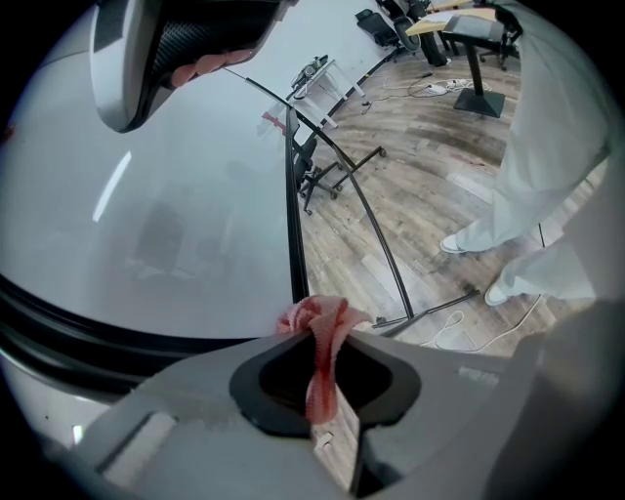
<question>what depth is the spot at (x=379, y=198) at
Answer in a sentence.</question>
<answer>The estimated depth of the spot at (x=379, y=198) from the camera is 97.5 centimeters.</answer>
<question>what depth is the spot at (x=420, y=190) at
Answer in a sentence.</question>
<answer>The estimated depth of the spot at (x=420, y=190) from the camera is 79.4 centimeters.</answer>
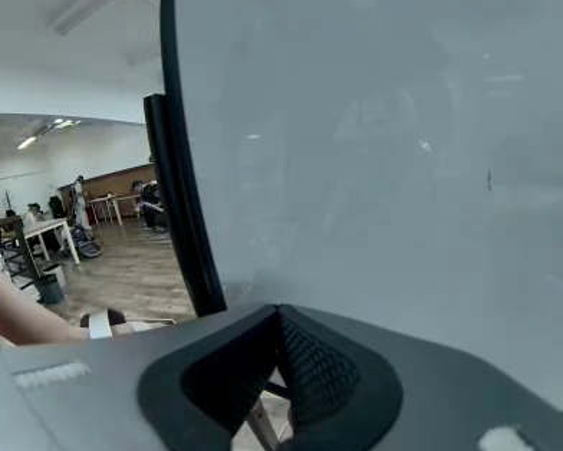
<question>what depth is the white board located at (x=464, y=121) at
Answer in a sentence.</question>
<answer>The estimated depth of the white board located at (x=464, y=121) from the camera is 8.7 centimeters.</answer>
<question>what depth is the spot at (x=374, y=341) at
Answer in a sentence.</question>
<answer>The estimated depth of the spot at (x=374, y=341) from the camera is 7.5 centimeters.</answer>
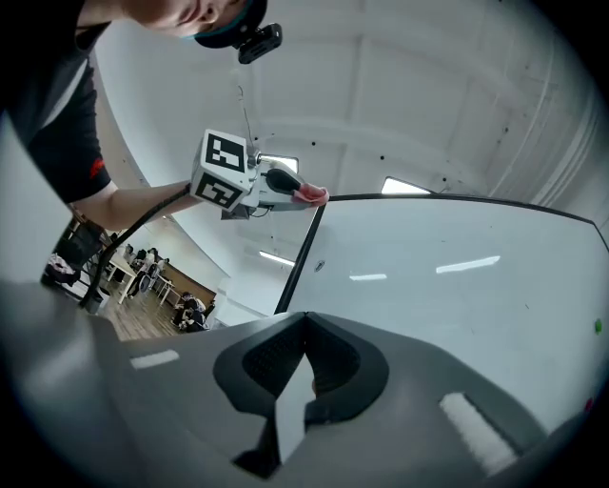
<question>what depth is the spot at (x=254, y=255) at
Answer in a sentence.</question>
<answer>The estimated depth of the spot at (x=254, y=255) from the camera is 509.0 centimeters.</answer>
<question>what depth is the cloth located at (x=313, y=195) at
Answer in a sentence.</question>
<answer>The estimated depth of the cloth located at (x=313, y=195) from the camera is 25.8 centimeters.</answer>
